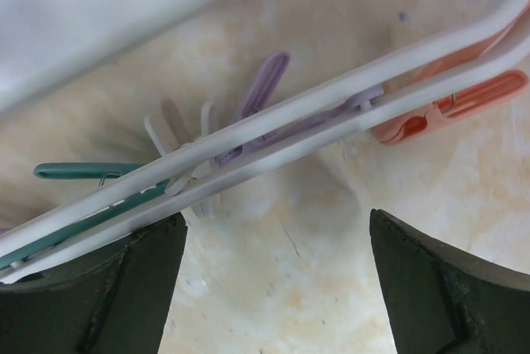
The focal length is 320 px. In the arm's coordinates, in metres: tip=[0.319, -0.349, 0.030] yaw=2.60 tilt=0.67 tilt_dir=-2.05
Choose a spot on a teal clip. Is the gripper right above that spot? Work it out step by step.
Teal clip: pixel (56, 171)
Spot straight below the gripper: (278, 209)
Offset right in the picture ≈ -0.109 m
Offset up in the picture ≈ 0.020 m
Picture right, in the arm's axes = (cos(yaw), sin(yaw)) = (cos(2.60), sin(2.60)) = (-0.857, 0.516)
Picture up, in the arm's axes = (-sin(yaw), cos(yaw)) = (-0.516, -0.857)
Move = offset right × picture right + offset up × picture up = -0.109 × (-0.857, 0.516) + 0.020 × (-0.516, -0.857) = (0.083, -0.073) m
Target = tip + move = (0.319, -0.349) + (0.083, -0.073) = (0.402, -0.422) m
Distance to move = √(0.083² + (-0.073)²) = 0.111 m
Lined up (within 0.02 m)? 0.111 ≥ 0.02, so no
